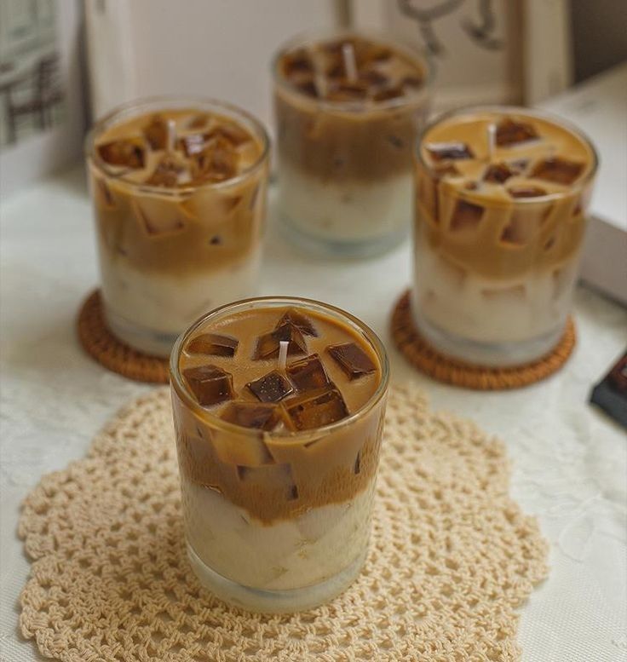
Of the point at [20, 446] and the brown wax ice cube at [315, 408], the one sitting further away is the point at [20, 446].
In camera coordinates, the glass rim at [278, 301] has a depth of 61.2 centimetres.
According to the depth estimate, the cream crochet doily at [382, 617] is 61.0 centimetres from the camera.
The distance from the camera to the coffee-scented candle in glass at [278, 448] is 55.0 centimetres.
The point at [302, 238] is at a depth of 81.4 centimetres.
